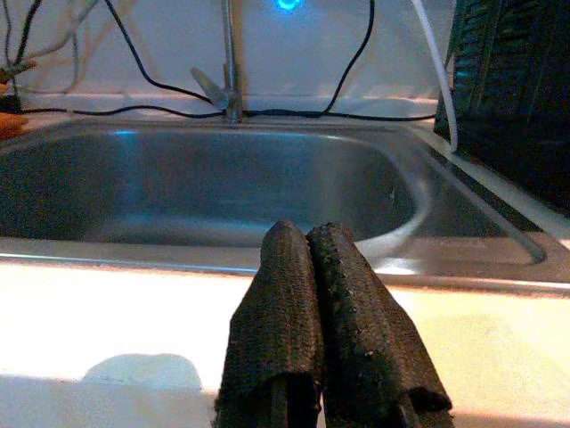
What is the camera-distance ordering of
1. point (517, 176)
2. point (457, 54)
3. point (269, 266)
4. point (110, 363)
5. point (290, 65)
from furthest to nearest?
point (290, 65) > point (457, 54) > point (517, 176) > point (110, 363) > point (269, 266)

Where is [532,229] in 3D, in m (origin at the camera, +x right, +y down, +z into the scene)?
(0.160, 0.012, 0.227)

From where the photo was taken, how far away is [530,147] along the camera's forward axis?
0.880ft

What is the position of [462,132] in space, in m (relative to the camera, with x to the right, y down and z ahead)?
(0.196, -0.085, 0.387)

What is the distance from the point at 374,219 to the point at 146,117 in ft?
1.371

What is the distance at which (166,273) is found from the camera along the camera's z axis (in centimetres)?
17.8

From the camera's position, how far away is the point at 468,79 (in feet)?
1.251

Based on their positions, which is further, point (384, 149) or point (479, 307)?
point (384, 149)

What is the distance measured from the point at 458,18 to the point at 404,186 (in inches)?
9.30

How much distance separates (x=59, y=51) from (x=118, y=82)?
3.97 inches

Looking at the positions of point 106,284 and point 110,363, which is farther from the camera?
point 106,284

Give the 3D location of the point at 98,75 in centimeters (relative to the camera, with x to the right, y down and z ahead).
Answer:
(-31.0, -22.8, 59.9)

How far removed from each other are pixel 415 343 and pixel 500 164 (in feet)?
1.004

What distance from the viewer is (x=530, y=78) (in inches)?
11.07

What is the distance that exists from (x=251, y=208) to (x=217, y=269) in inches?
15.00

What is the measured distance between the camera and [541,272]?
182 mm

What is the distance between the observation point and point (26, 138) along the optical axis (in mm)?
481

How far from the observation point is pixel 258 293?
6.8 cm

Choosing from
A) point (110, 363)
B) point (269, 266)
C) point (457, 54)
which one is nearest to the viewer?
point (269, 266)

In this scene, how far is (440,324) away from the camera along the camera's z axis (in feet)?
0.490

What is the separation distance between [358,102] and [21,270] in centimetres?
50.4

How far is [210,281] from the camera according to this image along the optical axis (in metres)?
0.172

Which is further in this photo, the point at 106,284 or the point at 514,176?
the point at 514,176
